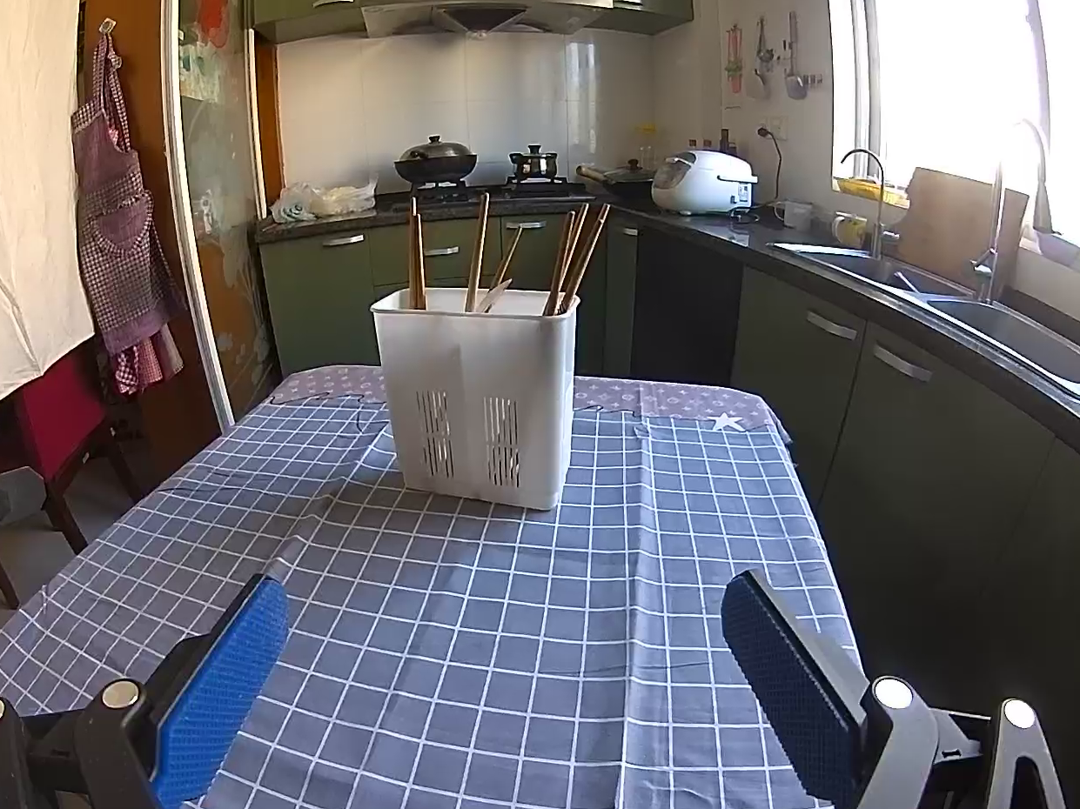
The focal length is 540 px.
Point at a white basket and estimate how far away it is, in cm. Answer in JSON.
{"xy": [481, 389], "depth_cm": 37.3}
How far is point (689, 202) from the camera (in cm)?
146.0
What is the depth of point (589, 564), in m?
0.360
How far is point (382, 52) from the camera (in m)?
1.841
